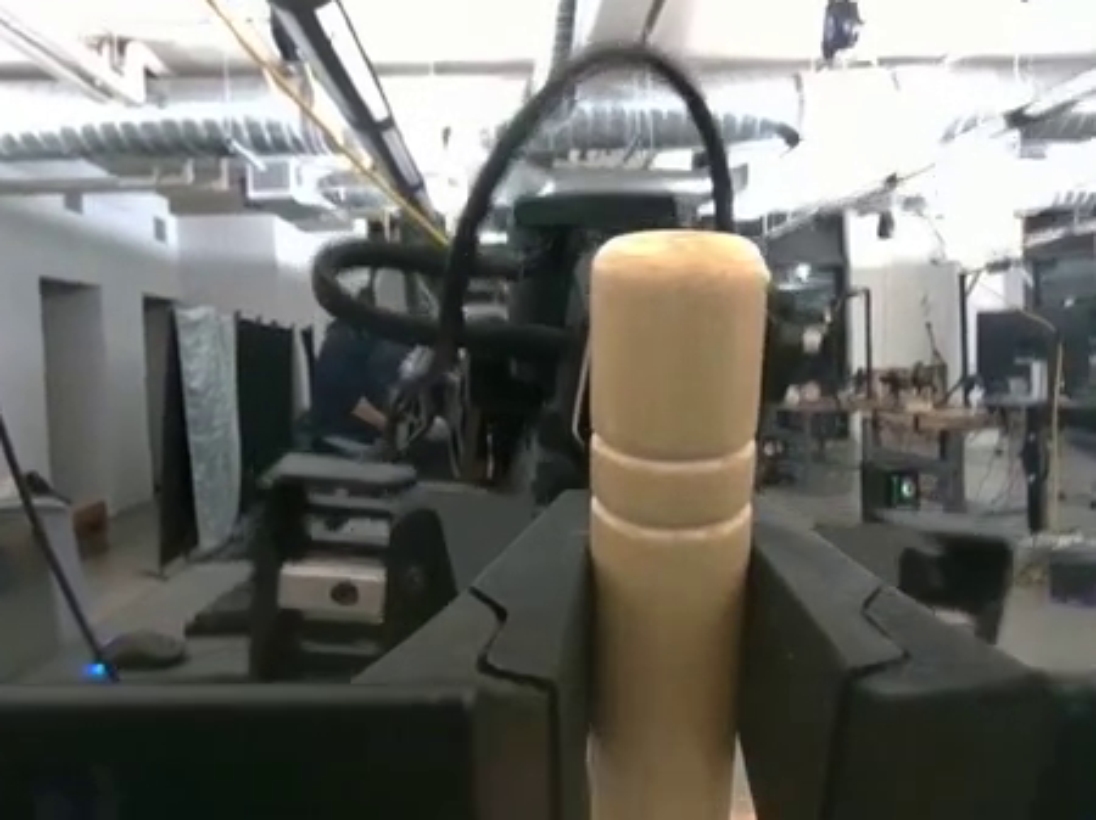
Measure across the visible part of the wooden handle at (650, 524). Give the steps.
Physical size ≈ 1.7 cm
Opposite edges: (589, 522), (750, 529)
Size in the image = √((750 - 589)² + (529 - 522)²) = 161 px
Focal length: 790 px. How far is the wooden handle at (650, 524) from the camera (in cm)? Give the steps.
Distance from the camera = focal length · physical size / size in the image = 790 · 1.7 / 161 = 8.3 cm
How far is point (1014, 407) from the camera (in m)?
4.654
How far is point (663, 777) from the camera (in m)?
0.086
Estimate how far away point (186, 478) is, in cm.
488.9
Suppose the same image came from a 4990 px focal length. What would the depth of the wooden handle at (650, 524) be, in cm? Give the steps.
Distance from the camera = focal length · physical size / size in the image = 4990 · 1.7 / 161 = 52.7 cm
